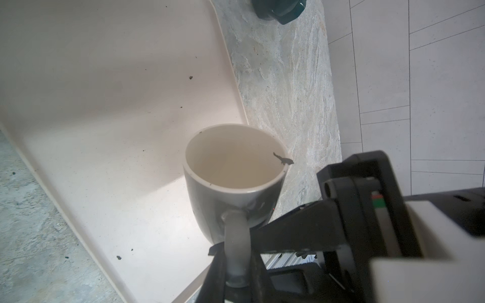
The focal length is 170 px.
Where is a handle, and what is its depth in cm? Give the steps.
Location: (236, 227)
Edges: (224, 249), (250, 247)
Size in the image = √((250 - 224)² + (249 - 247)²) = 26 px
Actual size ≈ 1.4 cm
Depth = focal length × actual size / size in the image = 170 × 1.4 / 26 = 9.2 cm
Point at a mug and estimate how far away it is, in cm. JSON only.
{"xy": [219, 190], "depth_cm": 9.9}
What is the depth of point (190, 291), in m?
0.256
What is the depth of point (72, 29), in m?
0.174
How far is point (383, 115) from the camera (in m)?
0.547
